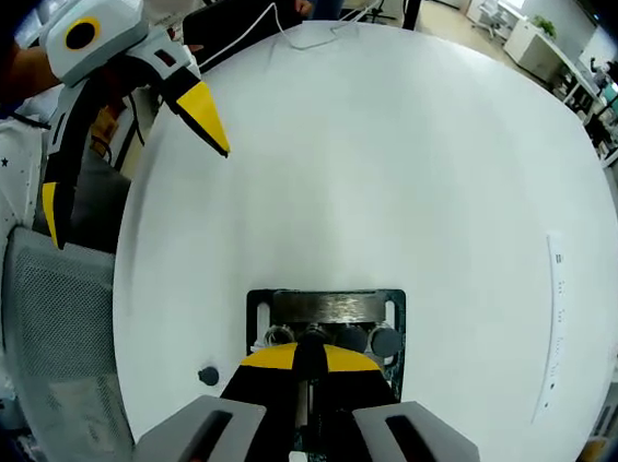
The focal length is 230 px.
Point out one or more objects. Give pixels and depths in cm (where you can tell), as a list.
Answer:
- white strip [557, 329]
- vials [278, 336]: 13.7 cm
- seated stopper [384, 340]: 12.2 cm

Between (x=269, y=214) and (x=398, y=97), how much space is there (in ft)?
0.746

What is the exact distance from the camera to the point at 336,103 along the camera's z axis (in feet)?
0.824

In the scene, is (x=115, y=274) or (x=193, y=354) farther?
(x=115, y=274)

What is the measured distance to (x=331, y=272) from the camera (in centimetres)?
19.8

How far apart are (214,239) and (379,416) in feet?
0.657

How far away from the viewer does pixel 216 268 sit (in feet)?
0.664

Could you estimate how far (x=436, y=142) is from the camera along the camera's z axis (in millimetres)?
233

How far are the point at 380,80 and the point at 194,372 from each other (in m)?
0.418

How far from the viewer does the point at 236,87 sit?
0.269 meters

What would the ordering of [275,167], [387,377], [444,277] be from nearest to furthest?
[387,377] < [444,277] < [275,167]

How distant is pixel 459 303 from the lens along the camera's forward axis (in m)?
0.184

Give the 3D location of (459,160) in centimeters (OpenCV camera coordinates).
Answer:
(18.1, -8.6, 22.6)

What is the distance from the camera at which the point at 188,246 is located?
0.209 m

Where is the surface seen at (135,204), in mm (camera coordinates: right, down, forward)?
(-213, -33, 226)

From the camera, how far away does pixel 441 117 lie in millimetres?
245

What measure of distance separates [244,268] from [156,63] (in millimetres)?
182

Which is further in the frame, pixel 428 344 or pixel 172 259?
pixel 172 259
